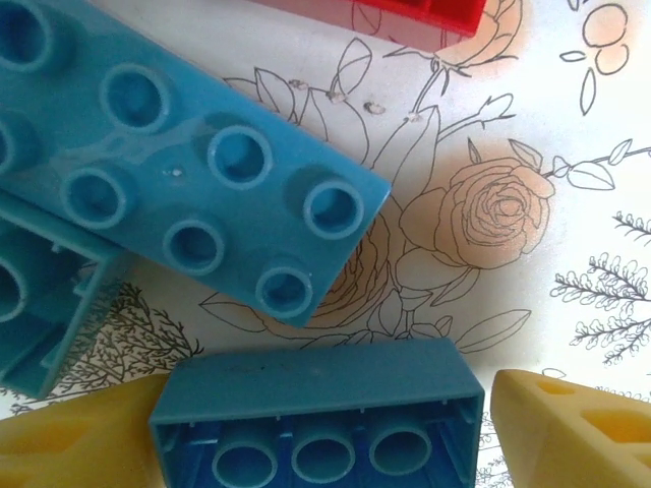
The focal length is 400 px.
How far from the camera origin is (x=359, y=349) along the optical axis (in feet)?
0.294

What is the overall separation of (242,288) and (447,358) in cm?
4.7

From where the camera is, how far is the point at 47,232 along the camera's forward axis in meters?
0.060

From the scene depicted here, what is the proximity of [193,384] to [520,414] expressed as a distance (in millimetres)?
66

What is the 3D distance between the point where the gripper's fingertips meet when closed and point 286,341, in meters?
0.016

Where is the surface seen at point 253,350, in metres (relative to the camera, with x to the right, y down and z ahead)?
(-0.018, 0.026, 0.096)

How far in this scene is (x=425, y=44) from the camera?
0.226 feet

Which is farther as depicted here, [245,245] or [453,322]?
[453,322]

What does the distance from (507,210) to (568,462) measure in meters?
0.050

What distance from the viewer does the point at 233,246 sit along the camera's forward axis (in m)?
0.066

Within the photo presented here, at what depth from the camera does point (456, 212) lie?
0.088 metres

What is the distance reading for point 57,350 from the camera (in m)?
0.067

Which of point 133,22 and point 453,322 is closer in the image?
point 133,22

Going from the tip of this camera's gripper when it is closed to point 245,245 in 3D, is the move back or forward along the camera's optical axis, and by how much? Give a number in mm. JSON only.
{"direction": "back", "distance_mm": 27}

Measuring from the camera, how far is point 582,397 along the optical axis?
7.5 centimetres

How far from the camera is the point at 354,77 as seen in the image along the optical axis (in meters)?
0.077

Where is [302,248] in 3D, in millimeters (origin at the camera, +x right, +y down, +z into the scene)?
(-4, 1, 67)

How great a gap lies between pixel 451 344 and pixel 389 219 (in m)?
0.032

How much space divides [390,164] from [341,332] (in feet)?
0.135

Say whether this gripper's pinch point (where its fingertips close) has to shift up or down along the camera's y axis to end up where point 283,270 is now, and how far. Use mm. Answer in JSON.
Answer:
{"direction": "up", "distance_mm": 30}

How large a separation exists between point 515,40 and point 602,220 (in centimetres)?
4.6

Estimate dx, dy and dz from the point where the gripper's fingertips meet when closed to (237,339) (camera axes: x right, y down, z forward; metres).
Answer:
(-0.024, -0.012, 0.001)

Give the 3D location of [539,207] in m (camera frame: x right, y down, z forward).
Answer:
(0.048, -0.008, 0.089)

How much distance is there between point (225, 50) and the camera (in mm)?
74

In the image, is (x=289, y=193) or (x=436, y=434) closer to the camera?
(x=289, y=193)
